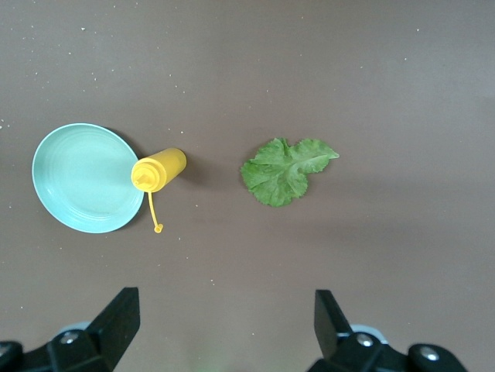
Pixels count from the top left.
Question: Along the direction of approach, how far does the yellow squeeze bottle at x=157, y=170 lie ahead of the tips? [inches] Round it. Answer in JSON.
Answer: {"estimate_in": 9}

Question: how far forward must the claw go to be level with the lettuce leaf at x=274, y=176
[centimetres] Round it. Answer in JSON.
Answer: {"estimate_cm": 38}

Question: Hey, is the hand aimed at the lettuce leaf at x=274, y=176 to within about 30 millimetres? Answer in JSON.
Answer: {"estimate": false}

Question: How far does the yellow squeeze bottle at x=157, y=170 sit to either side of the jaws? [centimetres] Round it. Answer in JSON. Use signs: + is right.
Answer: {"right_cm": -11}

